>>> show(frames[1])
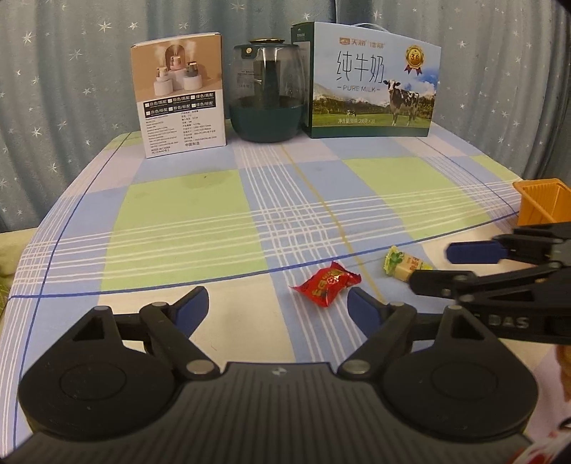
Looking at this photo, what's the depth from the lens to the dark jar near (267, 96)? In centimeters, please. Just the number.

37.3

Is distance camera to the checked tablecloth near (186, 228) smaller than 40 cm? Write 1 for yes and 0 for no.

1

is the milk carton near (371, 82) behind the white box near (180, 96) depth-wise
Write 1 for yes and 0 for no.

1

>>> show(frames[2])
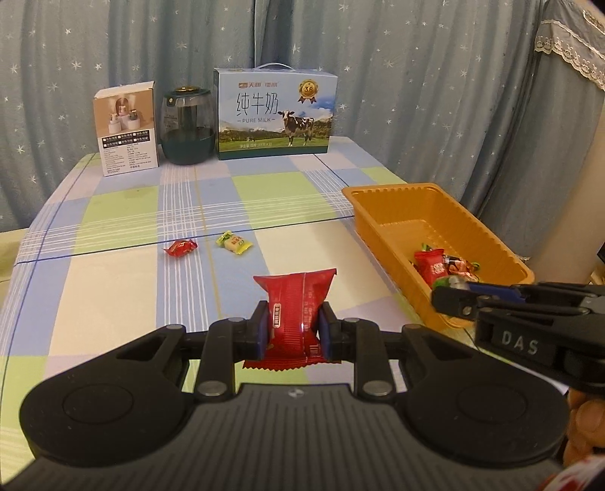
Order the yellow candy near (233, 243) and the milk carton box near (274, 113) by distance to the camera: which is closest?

yellow candy

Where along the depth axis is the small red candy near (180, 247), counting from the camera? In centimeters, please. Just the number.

36.0

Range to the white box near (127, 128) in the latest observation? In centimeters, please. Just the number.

48.4

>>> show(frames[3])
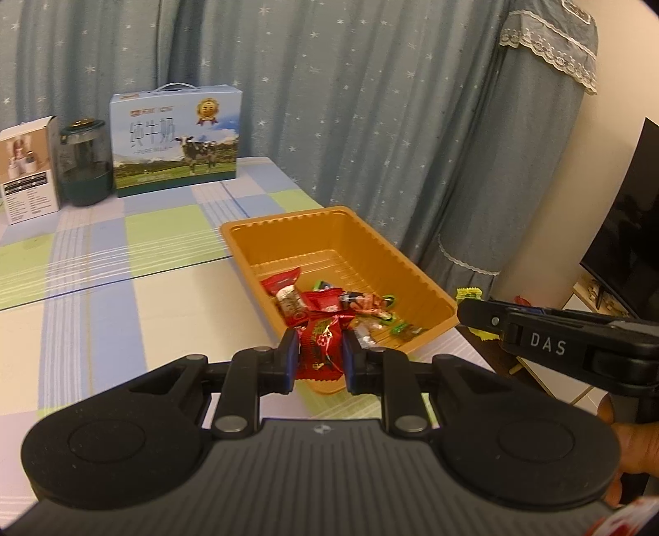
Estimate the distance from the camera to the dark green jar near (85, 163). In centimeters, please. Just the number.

43.7

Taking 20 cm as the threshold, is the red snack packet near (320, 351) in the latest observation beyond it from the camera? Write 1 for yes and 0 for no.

0

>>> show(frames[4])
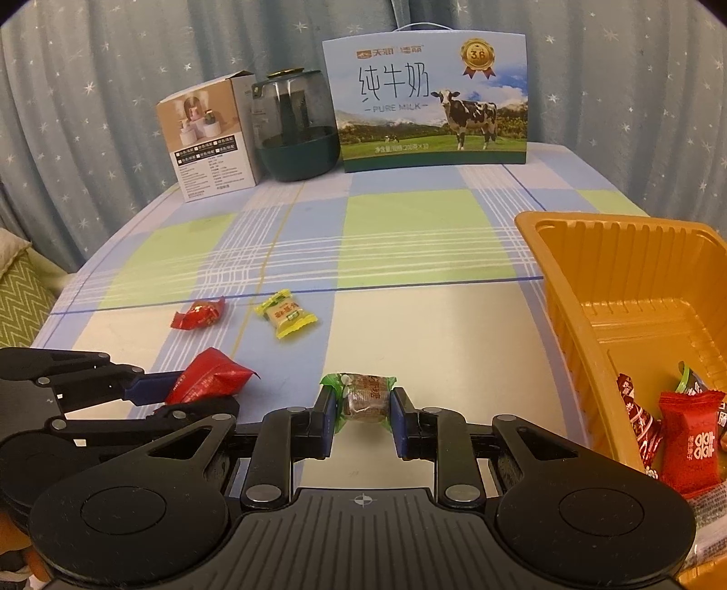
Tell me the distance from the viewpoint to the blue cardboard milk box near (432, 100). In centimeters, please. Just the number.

38.5

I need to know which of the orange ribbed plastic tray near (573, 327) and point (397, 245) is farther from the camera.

point (397, 245)

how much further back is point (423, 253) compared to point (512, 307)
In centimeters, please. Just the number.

5.9

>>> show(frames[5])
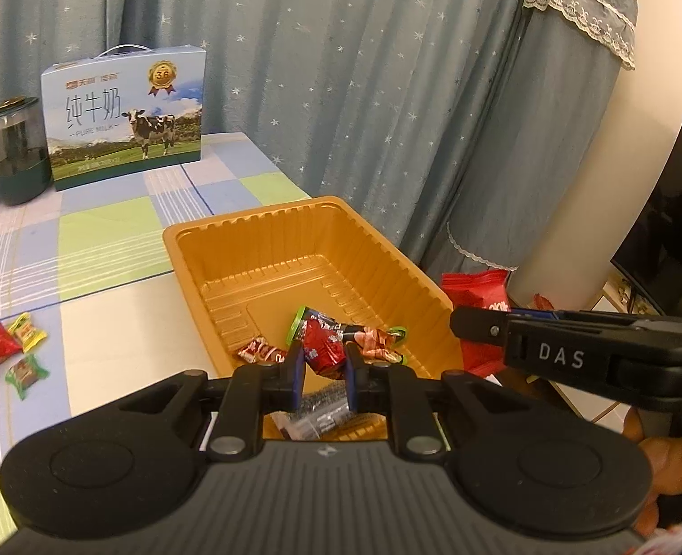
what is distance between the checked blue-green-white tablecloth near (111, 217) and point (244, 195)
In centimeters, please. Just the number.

20.3

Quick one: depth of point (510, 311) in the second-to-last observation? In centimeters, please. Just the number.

23.1

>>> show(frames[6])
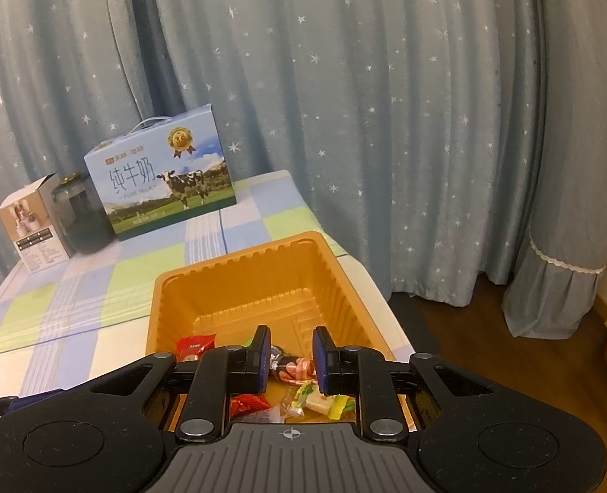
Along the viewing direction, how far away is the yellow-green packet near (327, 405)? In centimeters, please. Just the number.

25.3

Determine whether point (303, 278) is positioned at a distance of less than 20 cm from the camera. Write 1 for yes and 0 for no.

0

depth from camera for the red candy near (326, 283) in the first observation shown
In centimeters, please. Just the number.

18.1

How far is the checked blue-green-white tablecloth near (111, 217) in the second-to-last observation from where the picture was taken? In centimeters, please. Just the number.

37.7

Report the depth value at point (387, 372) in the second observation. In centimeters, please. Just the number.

6.6

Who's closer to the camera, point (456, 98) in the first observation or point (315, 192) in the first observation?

point (315, 192) in the first observation

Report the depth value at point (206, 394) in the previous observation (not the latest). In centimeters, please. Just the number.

9.0

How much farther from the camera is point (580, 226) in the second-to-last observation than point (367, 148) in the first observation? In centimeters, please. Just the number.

76.1

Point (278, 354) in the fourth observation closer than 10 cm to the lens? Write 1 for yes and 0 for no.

0

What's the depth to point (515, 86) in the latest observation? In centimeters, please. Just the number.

85.4

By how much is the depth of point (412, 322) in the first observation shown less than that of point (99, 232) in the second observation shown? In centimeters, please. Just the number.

29.9

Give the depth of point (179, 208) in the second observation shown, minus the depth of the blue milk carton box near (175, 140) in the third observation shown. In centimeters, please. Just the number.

-8.5

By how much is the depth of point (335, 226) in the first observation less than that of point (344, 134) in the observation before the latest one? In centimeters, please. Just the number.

76.7

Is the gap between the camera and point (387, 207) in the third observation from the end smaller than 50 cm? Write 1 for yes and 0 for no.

1

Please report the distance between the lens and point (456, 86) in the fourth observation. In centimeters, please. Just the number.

36.8

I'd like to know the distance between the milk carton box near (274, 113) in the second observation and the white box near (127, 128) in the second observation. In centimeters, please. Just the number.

32.8

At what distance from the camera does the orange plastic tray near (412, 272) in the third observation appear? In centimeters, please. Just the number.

39.5

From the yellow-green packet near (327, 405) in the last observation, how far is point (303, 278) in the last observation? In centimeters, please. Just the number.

18.6

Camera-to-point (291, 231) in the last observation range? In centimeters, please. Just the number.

53.7

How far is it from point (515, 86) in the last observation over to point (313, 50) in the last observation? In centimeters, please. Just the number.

74.2

